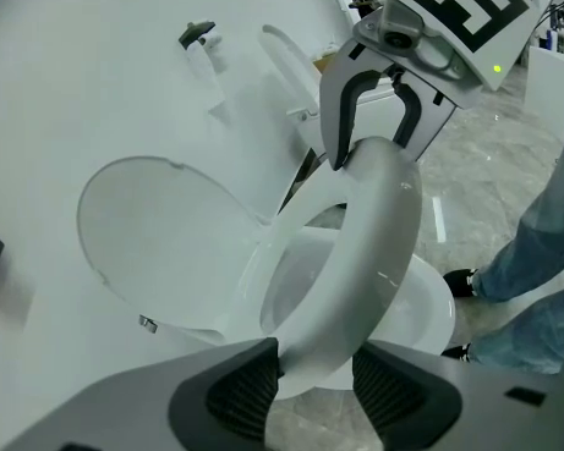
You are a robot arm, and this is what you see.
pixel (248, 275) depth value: 19 in
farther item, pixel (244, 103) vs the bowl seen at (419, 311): pixel (244, 103)
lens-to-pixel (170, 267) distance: 15 in
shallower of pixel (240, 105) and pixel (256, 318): pixel (256, 318)
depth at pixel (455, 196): 27 in
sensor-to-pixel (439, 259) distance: 22 in
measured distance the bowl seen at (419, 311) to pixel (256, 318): 14 in
